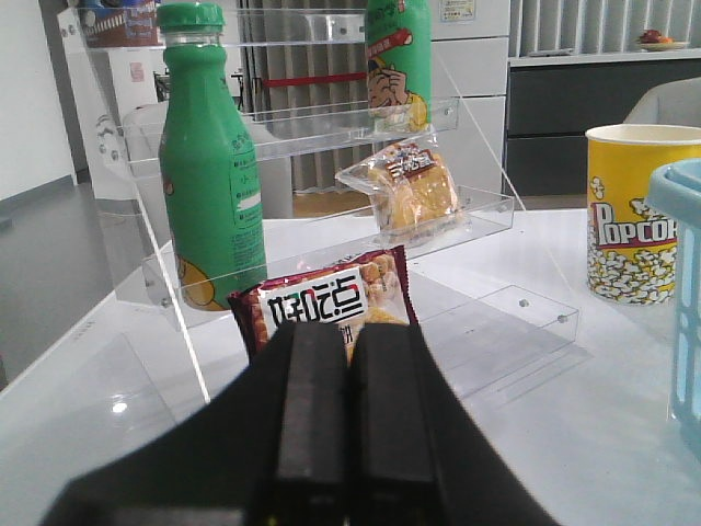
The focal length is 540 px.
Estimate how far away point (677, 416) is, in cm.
38.8
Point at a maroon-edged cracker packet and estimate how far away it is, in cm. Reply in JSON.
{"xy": [330, 301], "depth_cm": 37.7}
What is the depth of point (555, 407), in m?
0.43
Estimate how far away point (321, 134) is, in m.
0.47
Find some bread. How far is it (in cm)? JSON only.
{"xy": [411, 192], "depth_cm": 48.6}
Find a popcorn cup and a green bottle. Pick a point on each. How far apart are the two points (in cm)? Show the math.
Popcorn cup: at (635, 219), depth ~ 54.4 cm
Green bottle: at (209, 186), depth ~ 35.9 cm
Offset across the image ~ 38.1 cm
Depth offset = 54.4 - 35.9 = 18.5 cm
Total distance = sqrt(offset across the image**2 + depth offset**2) = sqrt(38.1**2 + 18.5**2) = 42.4 cm
